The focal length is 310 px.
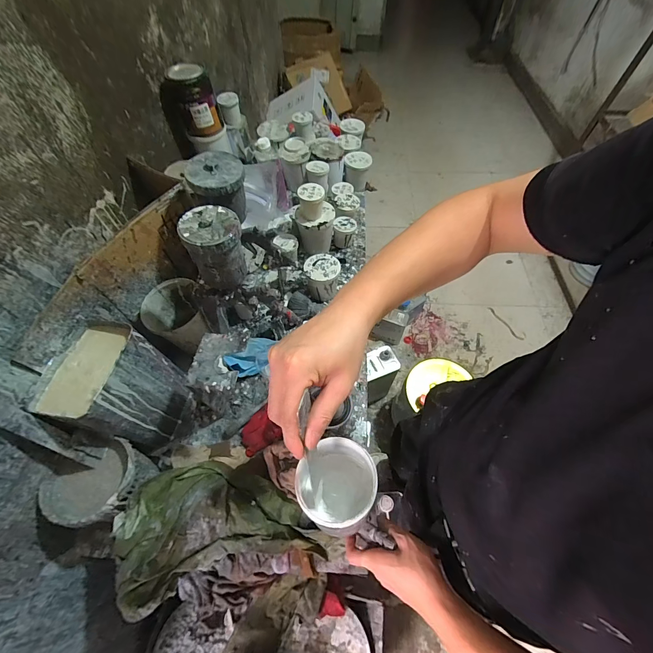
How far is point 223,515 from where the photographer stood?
1.770 feet

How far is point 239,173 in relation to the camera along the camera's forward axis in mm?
567

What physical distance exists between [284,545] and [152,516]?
226mm

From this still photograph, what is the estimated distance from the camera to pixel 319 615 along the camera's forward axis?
2.563 feet

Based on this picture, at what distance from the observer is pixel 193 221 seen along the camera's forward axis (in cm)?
51.3

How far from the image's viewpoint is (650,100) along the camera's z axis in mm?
1181

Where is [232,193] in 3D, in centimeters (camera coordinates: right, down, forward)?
(-17.2, -24.3, 57.4)

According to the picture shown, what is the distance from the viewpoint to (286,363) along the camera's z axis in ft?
0.841

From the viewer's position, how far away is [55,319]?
50.4cm

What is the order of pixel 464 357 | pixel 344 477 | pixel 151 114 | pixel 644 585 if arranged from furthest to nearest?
1. pixel 464 357
2. pixel 151 114
3. pixel 344 477
4. pixel 644 585

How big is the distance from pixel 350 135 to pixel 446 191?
1.122 metres

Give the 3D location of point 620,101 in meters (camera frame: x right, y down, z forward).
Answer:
(1.327, -1.016, 1.419)

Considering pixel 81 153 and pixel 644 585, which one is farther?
pixel 81 153

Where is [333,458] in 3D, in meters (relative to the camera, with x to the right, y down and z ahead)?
(0.009, 0.175, 0.417)

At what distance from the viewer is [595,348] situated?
0.220 metres

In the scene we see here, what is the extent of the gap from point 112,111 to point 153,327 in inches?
17.25

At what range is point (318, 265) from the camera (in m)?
0.790

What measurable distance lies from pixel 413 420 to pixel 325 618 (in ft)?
1.905

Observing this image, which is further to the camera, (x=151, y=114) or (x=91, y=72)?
(x=151, y=114)

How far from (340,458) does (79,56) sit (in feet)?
2.618

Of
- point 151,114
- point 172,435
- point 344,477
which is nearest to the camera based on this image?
point 344,477

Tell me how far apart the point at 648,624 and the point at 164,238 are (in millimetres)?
791

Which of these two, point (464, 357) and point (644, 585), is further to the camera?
point (464, 357)
